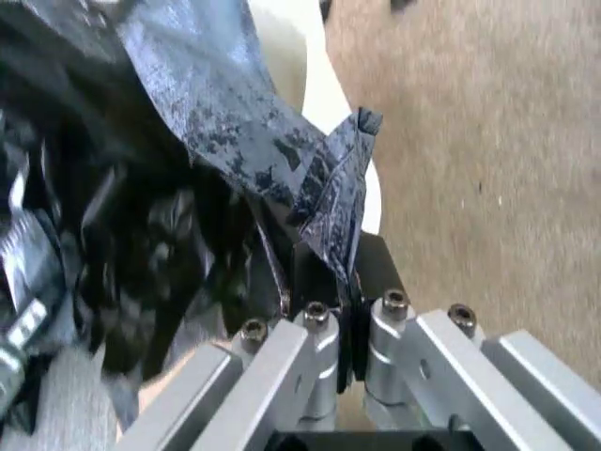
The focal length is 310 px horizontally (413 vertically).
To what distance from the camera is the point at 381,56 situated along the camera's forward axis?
47.4 centimetres

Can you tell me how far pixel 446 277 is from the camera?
0.372 metres

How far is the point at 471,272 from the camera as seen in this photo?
1.178ft

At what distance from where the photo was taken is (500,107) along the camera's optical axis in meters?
0.376

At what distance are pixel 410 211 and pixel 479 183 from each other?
0.084 meters

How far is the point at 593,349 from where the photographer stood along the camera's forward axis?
29.6 cm

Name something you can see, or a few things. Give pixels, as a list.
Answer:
- bin (283, 46)
- bag (170, 189)

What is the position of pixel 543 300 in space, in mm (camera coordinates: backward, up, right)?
(-319, -58, 260)

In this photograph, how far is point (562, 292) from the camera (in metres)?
0.312

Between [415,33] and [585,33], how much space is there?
0.632ft

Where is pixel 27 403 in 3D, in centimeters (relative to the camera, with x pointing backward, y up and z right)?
(-81.8, -35.7, -72.7)

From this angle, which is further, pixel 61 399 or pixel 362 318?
pixel 61 399

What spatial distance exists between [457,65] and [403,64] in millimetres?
75

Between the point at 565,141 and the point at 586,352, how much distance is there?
0.169 meters

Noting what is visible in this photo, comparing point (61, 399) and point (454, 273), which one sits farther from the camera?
point (61, 399)

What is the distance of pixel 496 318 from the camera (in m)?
0.338

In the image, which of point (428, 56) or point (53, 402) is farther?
point (53, 402)

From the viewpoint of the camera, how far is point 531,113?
0.358 metres
